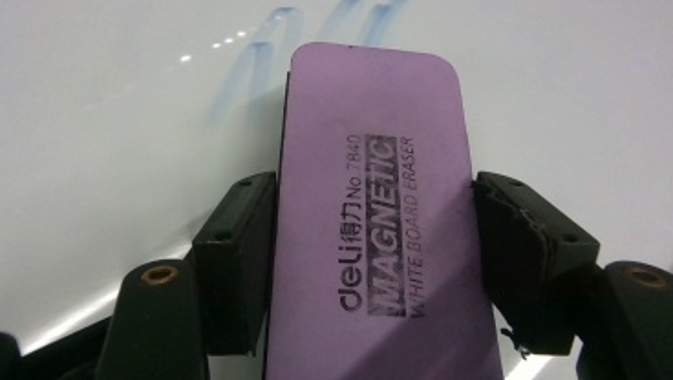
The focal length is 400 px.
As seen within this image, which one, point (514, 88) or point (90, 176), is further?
point (514, 88)

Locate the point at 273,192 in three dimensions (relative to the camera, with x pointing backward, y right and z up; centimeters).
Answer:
(-9.1, -1.4, -0.1)

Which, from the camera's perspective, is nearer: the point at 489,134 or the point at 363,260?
the point at 363,260

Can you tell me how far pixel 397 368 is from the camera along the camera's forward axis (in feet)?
0.243

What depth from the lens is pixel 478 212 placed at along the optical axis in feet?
0.293

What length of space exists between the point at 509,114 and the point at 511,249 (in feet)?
0.314

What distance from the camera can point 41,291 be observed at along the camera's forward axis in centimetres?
10.7

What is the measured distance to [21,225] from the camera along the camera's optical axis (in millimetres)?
114

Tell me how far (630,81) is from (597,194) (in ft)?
0.217

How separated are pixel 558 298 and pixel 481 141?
90mm

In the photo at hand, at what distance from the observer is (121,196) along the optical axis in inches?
4.78

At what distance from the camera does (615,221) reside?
14.1 centimetres

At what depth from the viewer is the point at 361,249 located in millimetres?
83

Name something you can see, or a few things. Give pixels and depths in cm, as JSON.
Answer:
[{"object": "faint blue marker strokes", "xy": [342, 11], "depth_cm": 16.7}, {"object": "purple rectangular magnetic whiteboard eraser", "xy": [375, 218], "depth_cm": 8.7}]

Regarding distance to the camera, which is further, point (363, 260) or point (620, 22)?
point (620, 22)

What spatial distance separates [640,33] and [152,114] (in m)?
0.221

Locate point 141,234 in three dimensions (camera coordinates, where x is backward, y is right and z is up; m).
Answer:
(-0.117, -0.058, -0.013)

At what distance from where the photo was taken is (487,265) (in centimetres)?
8.4
